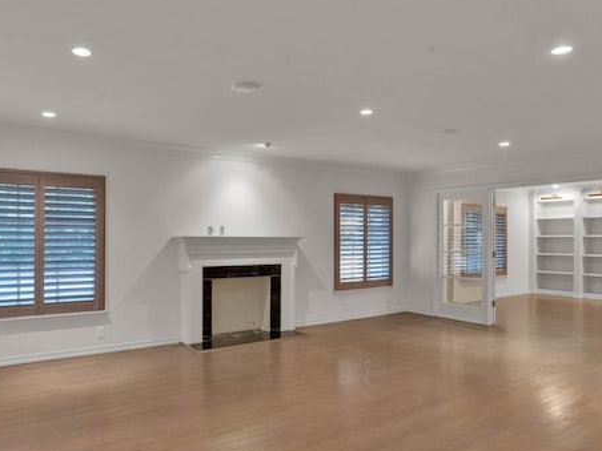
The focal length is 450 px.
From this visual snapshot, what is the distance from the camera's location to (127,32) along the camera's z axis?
2.54m

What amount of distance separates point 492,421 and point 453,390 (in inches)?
26.8

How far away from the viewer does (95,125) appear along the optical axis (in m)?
4.62

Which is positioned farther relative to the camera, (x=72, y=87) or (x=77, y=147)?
(x=77, y=147)

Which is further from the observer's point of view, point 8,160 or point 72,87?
point 8,160

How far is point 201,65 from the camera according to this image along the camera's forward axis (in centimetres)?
307

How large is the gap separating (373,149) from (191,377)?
368cm

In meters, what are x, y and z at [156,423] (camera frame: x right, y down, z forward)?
(-1.07, 1.46, 3.22)

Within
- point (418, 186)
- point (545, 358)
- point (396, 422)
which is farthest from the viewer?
point (418, 186)

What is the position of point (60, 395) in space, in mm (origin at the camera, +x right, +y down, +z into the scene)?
(-2080, 1474, 3722)

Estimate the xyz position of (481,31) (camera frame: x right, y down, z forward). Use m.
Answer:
(1.01, -1.09, 2.66)

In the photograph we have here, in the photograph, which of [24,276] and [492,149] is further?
[492,149]

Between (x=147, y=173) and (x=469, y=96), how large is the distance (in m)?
3.68

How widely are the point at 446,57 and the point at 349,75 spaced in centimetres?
65

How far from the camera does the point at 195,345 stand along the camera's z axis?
5536 mm

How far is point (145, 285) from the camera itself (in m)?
5.41

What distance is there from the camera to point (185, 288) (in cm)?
561

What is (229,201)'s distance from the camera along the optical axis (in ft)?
20.4

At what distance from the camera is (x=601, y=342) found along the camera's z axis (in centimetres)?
621

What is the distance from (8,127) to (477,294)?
271 inches

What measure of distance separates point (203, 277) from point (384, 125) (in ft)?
9.32

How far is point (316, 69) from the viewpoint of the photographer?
3.19 metres

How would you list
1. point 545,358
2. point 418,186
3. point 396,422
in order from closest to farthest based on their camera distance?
point 396,422
point 545,358
point 418,186
